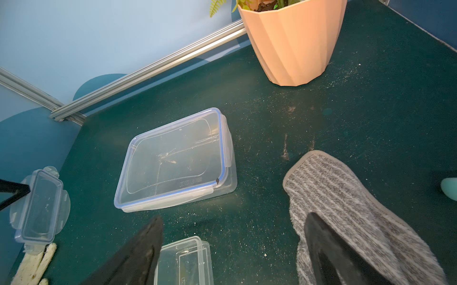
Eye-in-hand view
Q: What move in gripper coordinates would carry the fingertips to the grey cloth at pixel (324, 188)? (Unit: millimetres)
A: Go 147 millimetres right, 94 millimetres down and 127 millimetres forward.
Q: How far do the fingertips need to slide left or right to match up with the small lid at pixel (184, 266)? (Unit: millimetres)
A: 82 millimetres left, roughly.
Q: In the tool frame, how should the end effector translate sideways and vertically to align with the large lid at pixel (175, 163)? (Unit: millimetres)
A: The sideways and vertical offset from the gripper's axis to the large lid at pixel (175, 163) is 142 millimetres left and 160 millimetres down.
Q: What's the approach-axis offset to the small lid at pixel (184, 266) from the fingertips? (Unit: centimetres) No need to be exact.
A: 10 centimetres forward.
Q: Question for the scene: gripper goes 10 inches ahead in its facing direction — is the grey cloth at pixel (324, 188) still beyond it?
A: Nope.
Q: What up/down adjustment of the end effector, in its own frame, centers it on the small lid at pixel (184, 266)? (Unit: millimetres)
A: For the arm to point straight at the small lid at pixel (184, 266), its up/down shift in the end effector's frame is 243 millimetres down.
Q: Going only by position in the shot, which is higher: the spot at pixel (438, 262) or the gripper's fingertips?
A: The gripper's fingertips are higher in the shot.
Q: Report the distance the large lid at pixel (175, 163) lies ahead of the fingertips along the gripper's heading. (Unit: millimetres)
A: Looks like 274 millimetres.
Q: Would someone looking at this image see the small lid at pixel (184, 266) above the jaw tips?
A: Nope.
